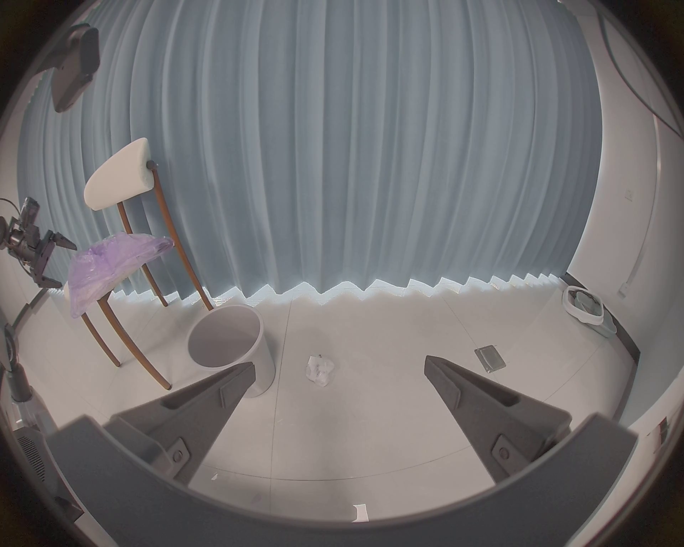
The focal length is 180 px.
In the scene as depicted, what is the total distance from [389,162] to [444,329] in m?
0.70

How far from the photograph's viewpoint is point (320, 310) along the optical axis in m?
0.82

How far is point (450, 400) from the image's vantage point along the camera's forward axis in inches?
2.70

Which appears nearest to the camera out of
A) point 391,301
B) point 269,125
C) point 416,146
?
point 269,125

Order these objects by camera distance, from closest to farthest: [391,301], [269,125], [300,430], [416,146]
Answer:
[300,430] < [269,125] < [416,146] < [391,301]

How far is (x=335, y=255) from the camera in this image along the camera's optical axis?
0.83 m

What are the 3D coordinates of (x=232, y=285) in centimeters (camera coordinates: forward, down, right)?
(89.1, 5.4, -57.8)

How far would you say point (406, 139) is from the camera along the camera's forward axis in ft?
1.85

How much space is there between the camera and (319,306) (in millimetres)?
843

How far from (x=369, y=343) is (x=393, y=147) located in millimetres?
732

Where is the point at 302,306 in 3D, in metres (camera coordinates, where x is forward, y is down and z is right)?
(0.844, 0.146, -0.185)

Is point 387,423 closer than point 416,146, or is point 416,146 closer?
point 387,423

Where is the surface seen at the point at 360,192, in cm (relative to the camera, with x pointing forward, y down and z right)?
(68.7, -32.2, 7.1)

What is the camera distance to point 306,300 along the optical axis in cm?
87.8

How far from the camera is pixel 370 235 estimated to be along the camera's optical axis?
73.7 cm

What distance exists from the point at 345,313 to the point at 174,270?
858mm

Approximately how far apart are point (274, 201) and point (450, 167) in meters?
0.70

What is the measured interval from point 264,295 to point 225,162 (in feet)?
2.05

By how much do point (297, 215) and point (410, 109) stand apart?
596 millimetres

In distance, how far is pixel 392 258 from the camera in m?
0.87

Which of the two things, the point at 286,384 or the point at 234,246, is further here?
the point at 234,246

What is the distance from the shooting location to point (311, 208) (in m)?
0.67

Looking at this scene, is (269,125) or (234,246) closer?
(269,125)
